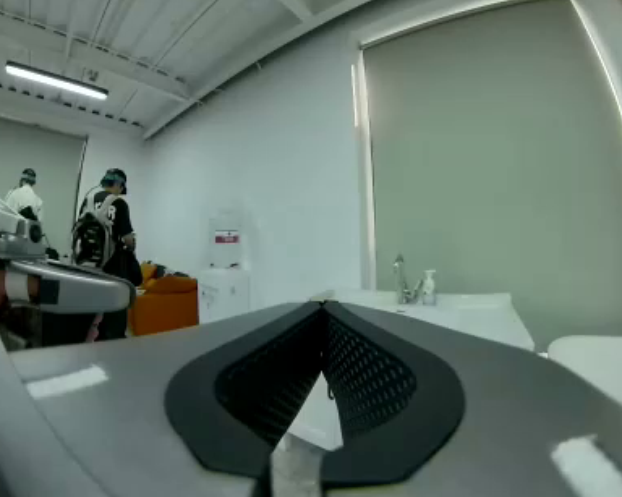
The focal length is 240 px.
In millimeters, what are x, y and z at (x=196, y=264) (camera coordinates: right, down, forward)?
(-1188, 202, 2510)

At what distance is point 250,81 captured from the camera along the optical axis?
1927 millimetres

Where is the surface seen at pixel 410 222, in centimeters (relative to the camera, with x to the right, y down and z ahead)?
(57.2, -13.4, 134.2)

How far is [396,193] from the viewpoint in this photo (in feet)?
4.532

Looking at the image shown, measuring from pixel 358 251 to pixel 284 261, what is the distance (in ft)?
1.894

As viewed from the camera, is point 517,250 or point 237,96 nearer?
point 517,250

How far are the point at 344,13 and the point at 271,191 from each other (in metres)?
1.500

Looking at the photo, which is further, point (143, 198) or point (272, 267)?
point (143, 198)

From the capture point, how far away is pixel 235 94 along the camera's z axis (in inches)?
81.32

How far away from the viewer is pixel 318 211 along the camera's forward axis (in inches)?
60.22

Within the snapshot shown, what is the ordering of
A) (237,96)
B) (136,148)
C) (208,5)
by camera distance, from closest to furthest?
1. (208,5)
2. (237,96)
3. (136,148)

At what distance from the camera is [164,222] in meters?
3.072

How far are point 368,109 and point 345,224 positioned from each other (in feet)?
2.636

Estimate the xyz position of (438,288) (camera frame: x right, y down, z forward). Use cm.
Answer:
(68.9, 24.6, 127.6)

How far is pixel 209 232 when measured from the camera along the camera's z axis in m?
1.848

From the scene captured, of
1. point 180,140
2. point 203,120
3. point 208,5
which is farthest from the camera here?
point 180,140

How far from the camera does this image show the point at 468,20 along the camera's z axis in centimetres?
91.5

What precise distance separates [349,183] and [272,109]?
98.1cm

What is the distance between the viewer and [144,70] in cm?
192.0

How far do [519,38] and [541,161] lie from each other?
77.1 centimetres

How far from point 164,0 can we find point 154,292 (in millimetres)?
2498

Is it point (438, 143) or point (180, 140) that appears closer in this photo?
point (438, 143)

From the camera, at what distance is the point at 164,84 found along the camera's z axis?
84.17 inches
